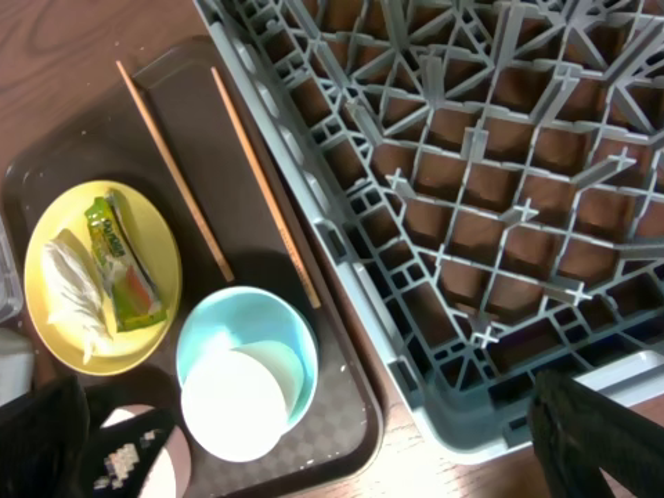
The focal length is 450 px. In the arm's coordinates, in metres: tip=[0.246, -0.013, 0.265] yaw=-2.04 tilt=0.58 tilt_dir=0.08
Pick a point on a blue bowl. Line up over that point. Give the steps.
Blue bowl: pixel (242, 316)
Going straight down, the gripper lands at: (412, 310)
Offset right in the image ≈ -0.129 m
Offset up in the image ≈ -0.006 m
Image right, in the arm's axes = (cos(yaw), sin(yaw)) = (cos(-2.04), sin(-2.04)) = (-0.452, -0.892)
Image up, in the arm's axes = (-sin(yaw), cos(yaw)) = (0.892, -0.452)
Move = offset right × image right + offset up × image up = -0.129 × (-0.452, -0.892) + (-0.006) × (0.892, -0.452) = (0.053, 0.118) m
New position = tip + move = (0.246, -0.013) + (0.053, 0.118) = (0.299, 0.105) m
Length of the move = √(0.053² + 0.118²) = 0.129 m
Lined up before moving (within 0.02 m)? 0.129 ≥ 0.02, so no
